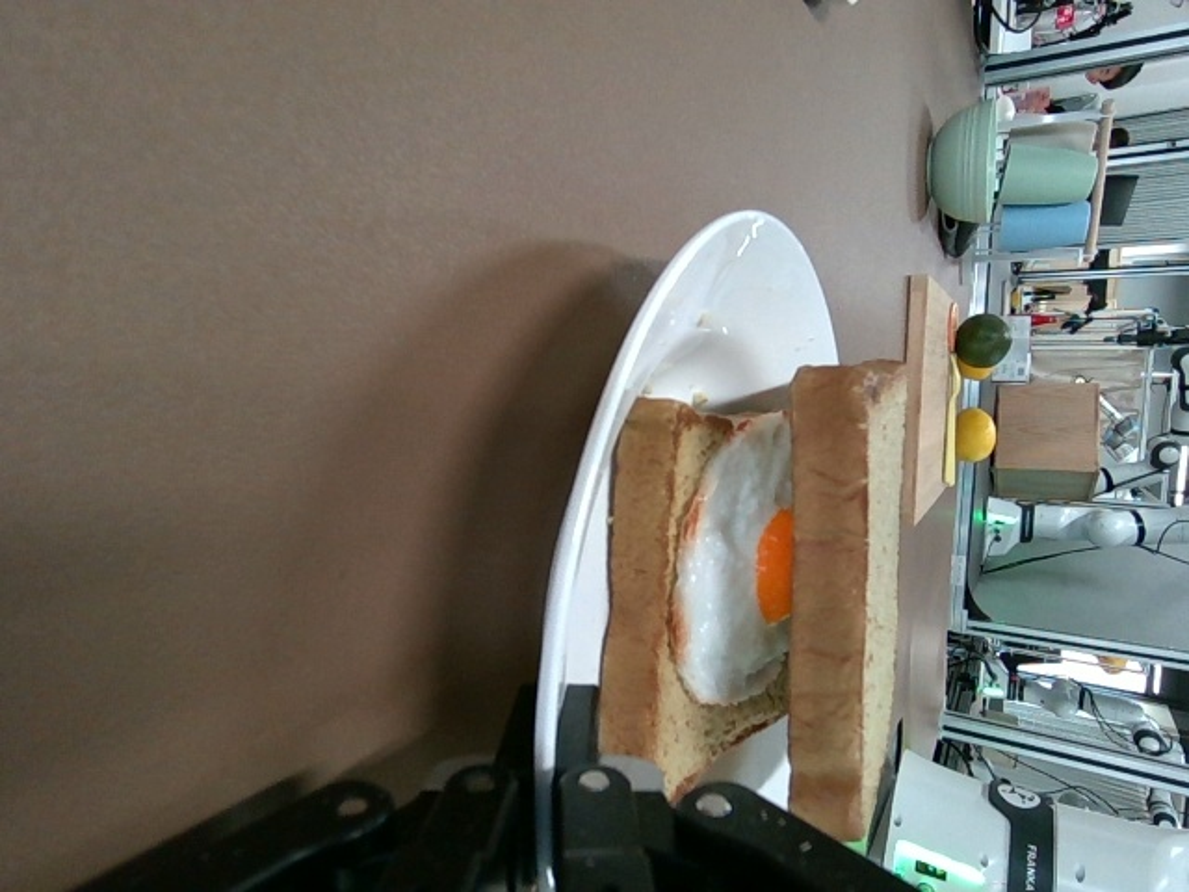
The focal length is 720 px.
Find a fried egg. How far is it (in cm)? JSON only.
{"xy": [732, 586], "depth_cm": 20.0}
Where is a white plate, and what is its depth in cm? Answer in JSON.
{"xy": [725, 329], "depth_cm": 22.0}
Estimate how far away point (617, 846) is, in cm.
9.5
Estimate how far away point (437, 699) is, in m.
0.144
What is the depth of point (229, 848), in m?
0.100
